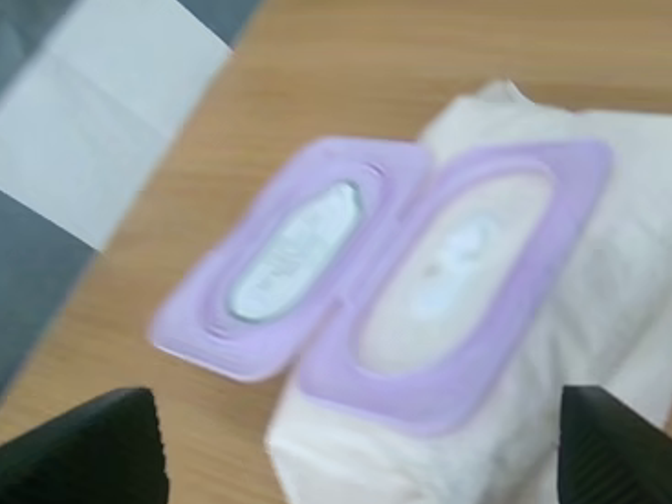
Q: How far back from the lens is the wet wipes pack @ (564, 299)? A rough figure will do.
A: Approx. 20 centimetres.
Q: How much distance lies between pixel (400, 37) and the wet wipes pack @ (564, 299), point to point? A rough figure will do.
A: Approx. 26 centimetres.
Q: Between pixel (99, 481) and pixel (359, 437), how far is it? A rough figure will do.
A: Approx. 11 centimetres.
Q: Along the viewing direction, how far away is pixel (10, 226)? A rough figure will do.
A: Approx. 39 centimetres.
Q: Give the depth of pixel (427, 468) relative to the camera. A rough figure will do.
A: Approx. 18 centimetres.
